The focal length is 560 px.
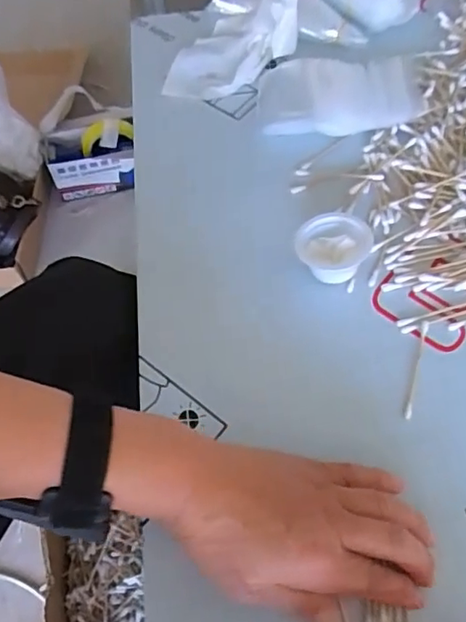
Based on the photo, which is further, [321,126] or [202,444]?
[321,126]

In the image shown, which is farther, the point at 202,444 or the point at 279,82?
the point at 279,82

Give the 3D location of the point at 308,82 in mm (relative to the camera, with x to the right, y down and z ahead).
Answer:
(66, -203, 504)

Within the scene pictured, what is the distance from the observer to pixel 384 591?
1.022 feet

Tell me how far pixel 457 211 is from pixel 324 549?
279mm

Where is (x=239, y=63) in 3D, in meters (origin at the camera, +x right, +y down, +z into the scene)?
(0.006, -0.229, 0.524)

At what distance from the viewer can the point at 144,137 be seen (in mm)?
502

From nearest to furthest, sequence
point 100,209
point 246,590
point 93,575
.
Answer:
point 246,590
point 93,575
point 100,209

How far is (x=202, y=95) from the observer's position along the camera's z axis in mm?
520

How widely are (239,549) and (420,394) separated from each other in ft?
0.569

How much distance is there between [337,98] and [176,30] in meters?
0.192

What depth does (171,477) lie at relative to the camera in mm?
294

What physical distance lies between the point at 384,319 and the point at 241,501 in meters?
0.181

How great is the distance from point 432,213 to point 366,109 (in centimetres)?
11.2

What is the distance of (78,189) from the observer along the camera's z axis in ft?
3.383

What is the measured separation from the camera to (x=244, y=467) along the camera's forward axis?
319mm

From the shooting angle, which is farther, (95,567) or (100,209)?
(100,209)

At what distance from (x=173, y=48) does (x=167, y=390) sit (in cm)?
35.3

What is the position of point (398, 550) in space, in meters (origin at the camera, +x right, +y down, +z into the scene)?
(0.089, 0.129, 0.307)

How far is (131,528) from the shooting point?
2.315ft

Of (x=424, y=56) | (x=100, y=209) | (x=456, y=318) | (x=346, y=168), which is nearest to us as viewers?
(x=456, y=318)

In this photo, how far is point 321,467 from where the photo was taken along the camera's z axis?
0.339 metres

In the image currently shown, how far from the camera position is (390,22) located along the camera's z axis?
1.749 feet
